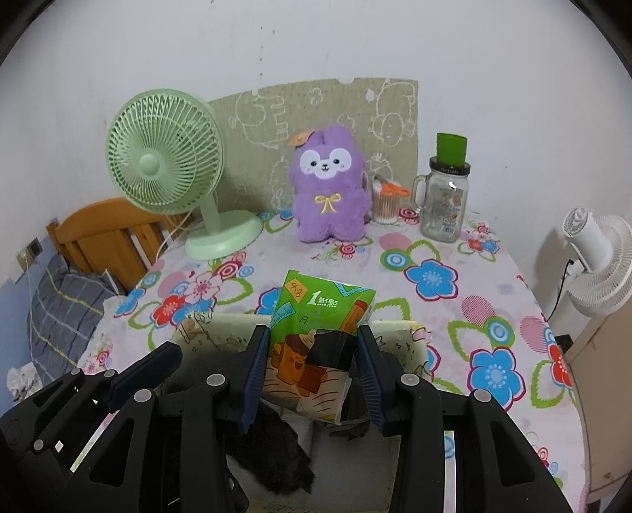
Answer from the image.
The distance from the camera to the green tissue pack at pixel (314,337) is 4.4 in.
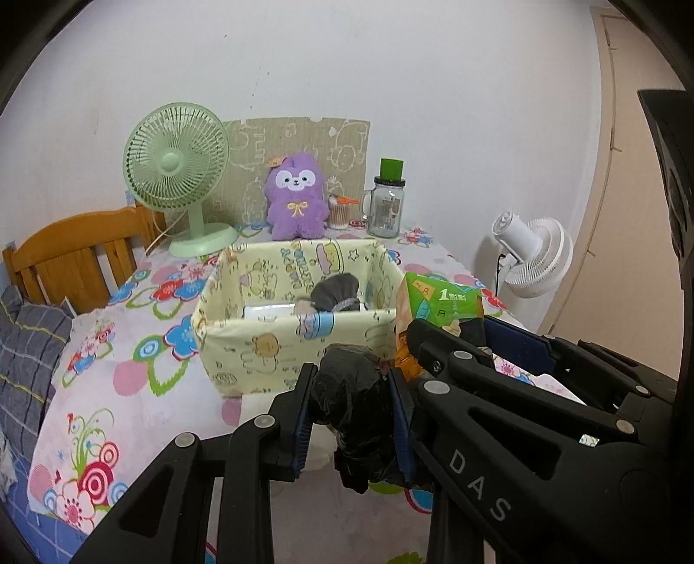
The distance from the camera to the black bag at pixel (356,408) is 3.6 in.
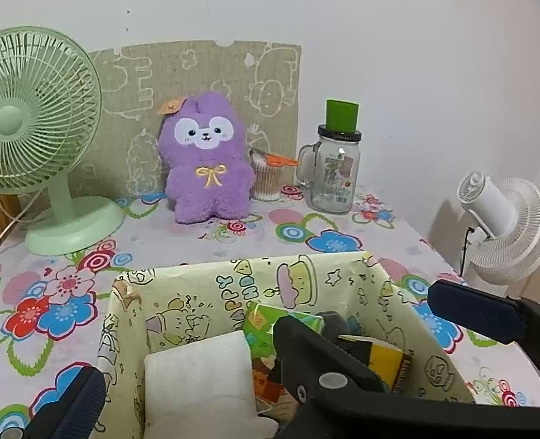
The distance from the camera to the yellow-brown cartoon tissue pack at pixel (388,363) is 6.6 in.
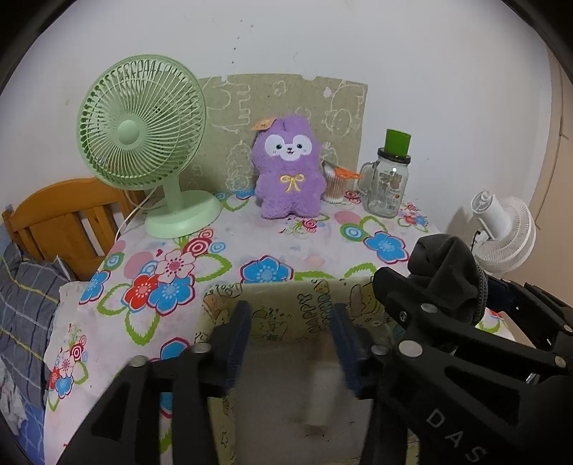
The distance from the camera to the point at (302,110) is 16.4 in.
